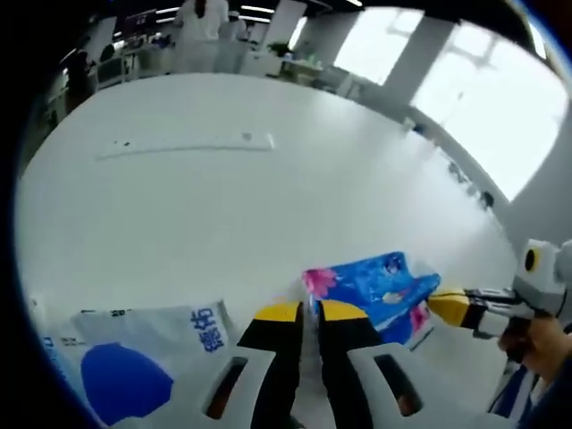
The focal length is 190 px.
In this image, the depth of point (234, 220) is roughly 17 cm.
In this image, the depth of point (284, 193) is roughly 21 cm.
In this image, the depth of point (443, 193) is roughly 45 cm.
In this image, the depth of point (367, 92) is roughly 211 cm.
In this image, the depth of point (200, 315) is roughly 10 cm.
In this image, the depth of point (265, 156) is roughly 25 cm.
The camera is separated from point (244, 99) by 37 cm.
